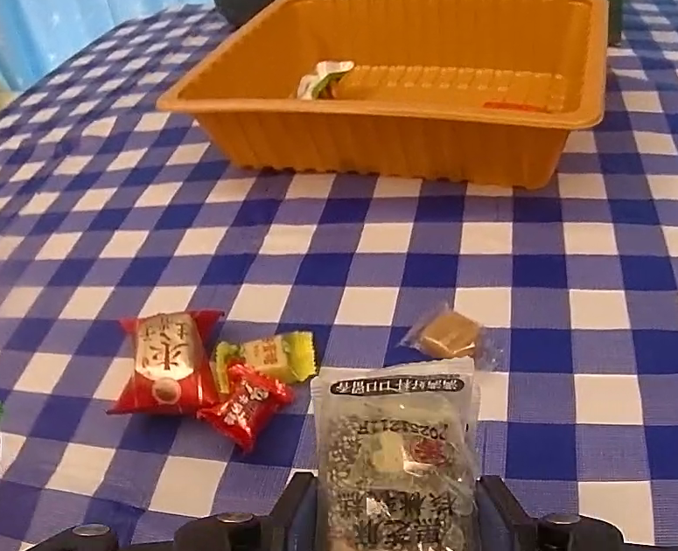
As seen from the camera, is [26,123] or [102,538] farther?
[26,123]

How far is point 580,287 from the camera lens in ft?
1.005

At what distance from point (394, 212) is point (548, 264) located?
0.325 ft

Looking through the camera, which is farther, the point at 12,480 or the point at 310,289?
the point at 310,289

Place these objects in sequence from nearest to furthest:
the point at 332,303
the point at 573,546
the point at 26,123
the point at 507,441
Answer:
1. the point at 573,546
2. the point at 507,441
3. the point at 332,303
4. the point at 26,123

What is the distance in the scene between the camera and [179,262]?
380mm

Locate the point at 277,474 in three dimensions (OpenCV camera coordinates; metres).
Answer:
(-0.025, 0.079, 0.253)

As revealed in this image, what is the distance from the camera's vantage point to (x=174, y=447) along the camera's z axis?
273 mm

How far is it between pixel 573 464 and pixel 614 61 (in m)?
0.400

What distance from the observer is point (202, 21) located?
0.786 m

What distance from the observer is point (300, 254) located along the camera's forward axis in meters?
0.365

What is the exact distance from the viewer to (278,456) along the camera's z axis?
0.854 ft

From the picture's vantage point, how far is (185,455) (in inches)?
10.56

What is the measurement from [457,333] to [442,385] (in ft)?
0.434

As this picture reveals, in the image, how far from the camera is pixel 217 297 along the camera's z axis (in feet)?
1.139

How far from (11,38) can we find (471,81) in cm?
132.7

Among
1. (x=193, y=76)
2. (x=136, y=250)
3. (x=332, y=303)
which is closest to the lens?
(x=332, y=303)

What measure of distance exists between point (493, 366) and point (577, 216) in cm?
12.4

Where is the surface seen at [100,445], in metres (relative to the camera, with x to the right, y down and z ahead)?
(-0.111, 0.076, 0.280)

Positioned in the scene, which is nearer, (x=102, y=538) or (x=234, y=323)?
(x=102, y=538)

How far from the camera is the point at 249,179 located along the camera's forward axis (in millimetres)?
437

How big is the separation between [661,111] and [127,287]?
1.257 feet

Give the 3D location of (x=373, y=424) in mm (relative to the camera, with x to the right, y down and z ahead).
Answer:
(8, 34, 145)
